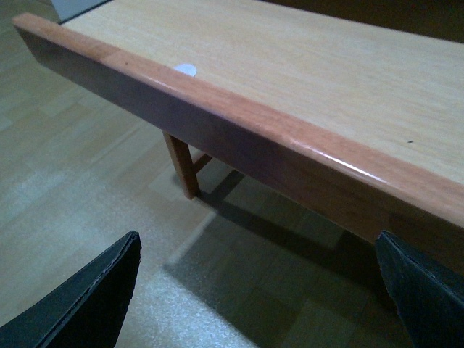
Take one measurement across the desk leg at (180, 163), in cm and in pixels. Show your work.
Actual size: about 5.6 cm
Endpoints: (174, 166), (192, 160)
Apparent size = sqrt((192 - 174)^2 + (166 - 160)^2) = 19 px
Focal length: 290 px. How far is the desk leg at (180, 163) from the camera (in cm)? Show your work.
Depth = focal length * actual size / apparent size = 290 * 5.6 / 19 = 85.5 cm
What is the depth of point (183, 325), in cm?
75.0
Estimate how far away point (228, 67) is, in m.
0.223
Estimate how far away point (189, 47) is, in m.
0.249
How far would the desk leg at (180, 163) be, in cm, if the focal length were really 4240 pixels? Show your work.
Depth = focal length * actual size / apparent size = 4240 * 5.6 / 19 = 1249.7 cm
